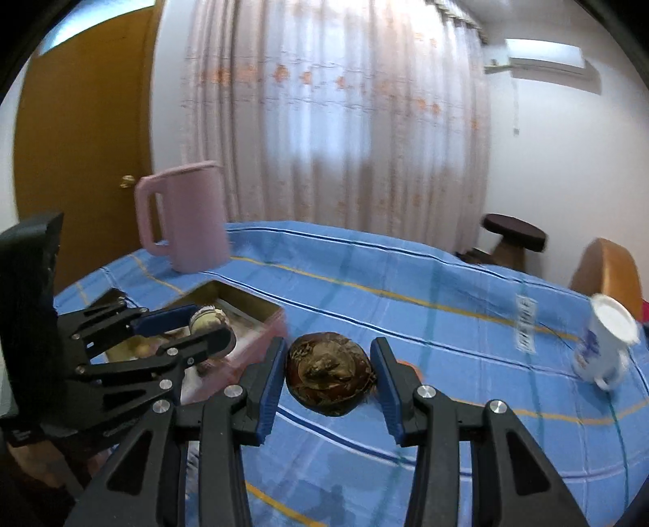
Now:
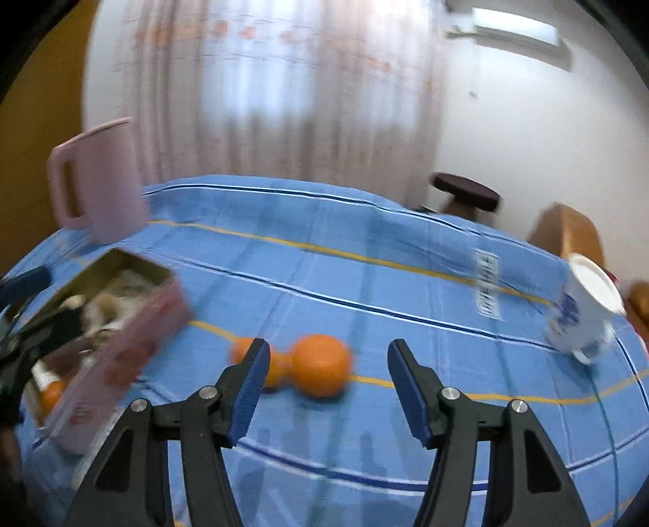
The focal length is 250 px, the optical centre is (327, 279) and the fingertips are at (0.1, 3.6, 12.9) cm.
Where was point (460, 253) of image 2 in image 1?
[504, 299]
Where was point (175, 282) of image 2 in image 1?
[281, 316]
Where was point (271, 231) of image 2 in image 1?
[350, 277]
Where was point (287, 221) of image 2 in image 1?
[364, 269]
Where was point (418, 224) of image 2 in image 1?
[471, 275]
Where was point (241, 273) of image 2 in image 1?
[329, 312]
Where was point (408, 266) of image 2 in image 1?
[462, 310]
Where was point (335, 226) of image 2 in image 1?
[404, 275]
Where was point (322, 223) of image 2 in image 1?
[393, 272]
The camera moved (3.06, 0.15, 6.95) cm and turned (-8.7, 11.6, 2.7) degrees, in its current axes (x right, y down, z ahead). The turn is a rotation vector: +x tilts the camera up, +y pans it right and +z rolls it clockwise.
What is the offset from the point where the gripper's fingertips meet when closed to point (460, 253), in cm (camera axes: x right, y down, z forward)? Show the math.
In image 1: (504, 299)
Lens distortion: too large to triangulate
Estimated depth ≈ 27.9 cm
Right of the camera ≈ 16.6 cm
Down from the camera ≈ -3.2 cm
Offset = (right, down, depth) − fingertips = (16.6, -3.2, 27.9) − (0.1, 3.6, 12.9) = (16.5, -6.8, 15.0) cm
Between the fingers? no
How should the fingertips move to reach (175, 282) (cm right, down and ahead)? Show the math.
In image 1: (281, 316)
Lens distortion: too large to triangulate
Estimated depth ≈ 19.1 cm
Right of the camera ≈ -13.4 cm
Down from the camera ≈ 0.3 cm
Offset = (right, down, depth) − fingertips = (-13.4, 0.3, 19.1) − (0.1, 3.6, 12.9) = (-13.5, -3.3, 6.2) cm
Between the fingers? no
